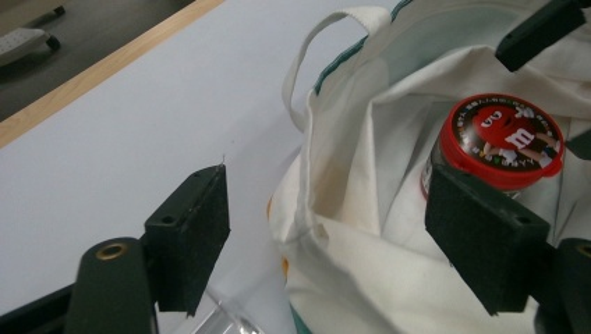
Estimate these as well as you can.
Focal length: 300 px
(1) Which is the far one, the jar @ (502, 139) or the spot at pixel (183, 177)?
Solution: spot at pixel (183, 177)
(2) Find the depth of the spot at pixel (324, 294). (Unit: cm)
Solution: 16.9
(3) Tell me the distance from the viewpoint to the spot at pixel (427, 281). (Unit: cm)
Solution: 15.2
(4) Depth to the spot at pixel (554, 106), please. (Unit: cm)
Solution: 24.3
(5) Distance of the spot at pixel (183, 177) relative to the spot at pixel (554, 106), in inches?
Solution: 12.6
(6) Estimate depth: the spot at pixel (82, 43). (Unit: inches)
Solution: 58.5
